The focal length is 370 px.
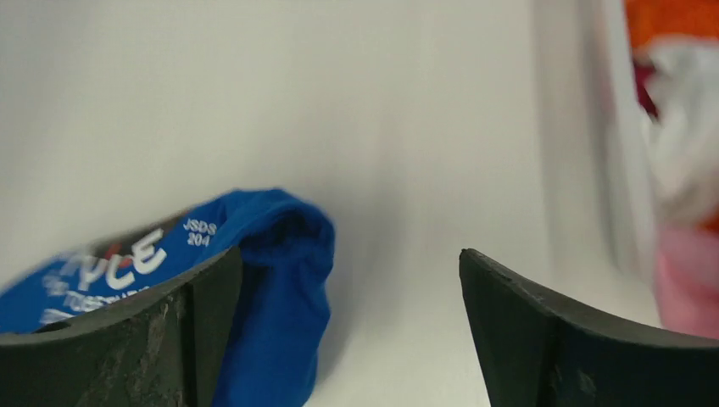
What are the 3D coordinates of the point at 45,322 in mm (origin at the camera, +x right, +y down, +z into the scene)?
(-275, 102, 317)

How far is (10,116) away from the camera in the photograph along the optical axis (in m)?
0.479

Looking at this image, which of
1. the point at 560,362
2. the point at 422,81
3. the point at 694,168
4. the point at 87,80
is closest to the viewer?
the point at 560,362

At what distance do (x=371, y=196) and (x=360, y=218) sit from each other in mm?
26

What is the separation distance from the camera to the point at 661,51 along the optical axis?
0.299m

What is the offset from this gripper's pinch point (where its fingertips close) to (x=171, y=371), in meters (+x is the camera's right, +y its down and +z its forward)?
(-0.043, 0.021, -0.058)

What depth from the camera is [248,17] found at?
47.3 centimetres

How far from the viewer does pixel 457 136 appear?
0.392m

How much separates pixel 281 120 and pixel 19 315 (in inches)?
12.11

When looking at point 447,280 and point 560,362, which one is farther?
point 447,280

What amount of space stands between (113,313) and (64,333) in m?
0.016

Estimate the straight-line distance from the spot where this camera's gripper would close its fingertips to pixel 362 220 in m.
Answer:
0.230

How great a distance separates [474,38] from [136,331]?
1.469 feet

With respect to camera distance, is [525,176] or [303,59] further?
[303,59]

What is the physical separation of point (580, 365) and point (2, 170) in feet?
2.068

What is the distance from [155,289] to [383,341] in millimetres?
276

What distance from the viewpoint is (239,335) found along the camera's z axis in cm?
24.2

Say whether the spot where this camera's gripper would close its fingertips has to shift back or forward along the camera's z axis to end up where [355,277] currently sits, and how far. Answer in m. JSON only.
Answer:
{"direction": "forward", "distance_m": 0.215}

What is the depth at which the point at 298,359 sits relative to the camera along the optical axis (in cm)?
26.1

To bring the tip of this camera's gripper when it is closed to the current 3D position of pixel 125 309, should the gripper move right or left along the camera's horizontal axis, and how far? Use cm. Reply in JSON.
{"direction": "left", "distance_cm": 5.1}

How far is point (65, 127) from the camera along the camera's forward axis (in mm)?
462

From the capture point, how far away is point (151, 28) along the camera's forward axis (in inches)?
19.27

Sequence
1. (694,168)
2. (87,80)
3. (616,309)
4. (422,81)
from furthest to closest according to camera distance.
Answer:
(87,80)
(422,81)
(616,309)
(694,168)

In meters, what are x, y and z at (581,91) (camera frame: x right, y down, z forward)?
(0.237, -0.123, 0.389)

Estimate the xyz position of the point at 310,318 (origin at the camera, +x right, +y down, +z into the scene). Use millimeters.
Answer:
(-36, 81, 265)

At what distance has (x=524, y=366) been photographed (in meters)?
0.093

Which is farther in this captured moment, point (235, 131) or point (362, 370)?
point (235, 131)
